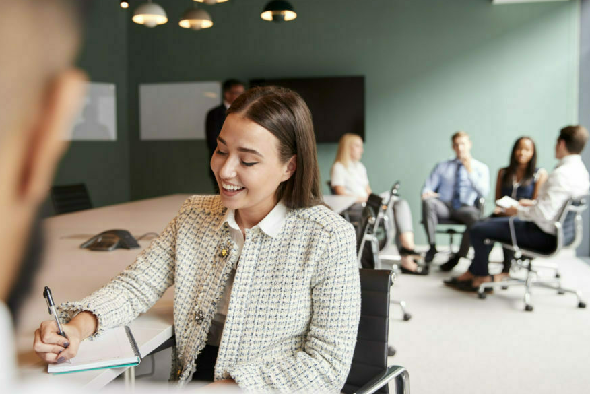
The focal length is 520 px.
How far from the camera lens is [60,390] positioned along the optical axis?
21 centimetres

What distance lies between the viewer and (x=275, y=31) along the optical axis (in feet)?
19.3

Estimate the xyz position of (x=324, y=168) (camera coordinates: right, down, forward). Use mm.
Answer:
(346, -329, 6019)

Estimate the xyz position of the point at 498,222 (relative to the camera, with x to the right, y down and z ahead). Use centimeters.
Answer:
(152, 19, 391)

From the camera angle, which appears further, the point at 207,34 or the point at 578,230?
the point at 207,34

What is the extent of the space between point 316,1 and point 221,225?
5120mm

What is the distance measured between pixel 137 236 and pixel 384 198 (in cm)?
217

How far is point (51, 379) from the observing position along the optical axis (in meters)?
0.21

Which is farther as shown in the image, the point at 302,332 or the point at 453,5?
the point at 453,5

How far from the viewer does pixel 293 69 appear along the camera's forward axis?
590 centimetres

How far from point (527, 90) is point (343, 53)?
1.99 metres

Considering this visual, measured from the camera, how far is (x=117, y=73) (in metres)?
0.30

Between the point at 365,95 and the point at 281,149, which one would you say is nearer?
the point at 281,149

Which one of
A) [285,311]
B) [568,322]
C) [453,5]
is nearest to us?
[285,311]

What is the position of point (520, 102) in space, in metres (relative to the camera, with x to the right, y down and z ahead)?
(2.38, -0.99, 5.51)

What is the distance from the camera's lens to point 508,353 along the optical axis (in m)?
2.75

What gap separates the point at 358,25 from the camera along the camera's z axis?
577 centimetres

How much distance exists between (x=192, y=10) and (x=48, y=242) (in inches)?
157

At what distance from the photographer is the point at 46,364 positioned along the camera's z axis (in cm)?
58

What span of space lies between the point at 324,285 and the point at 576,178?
298 cm

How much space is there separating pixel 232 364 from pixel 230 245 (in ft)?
0.86

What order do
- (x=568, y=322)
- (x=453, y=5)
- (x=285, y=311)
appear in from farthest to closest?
(x=453, y=5)
(x=568, y=322)
(x=285, y=311)

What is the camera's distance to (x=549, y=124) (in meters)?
5.46
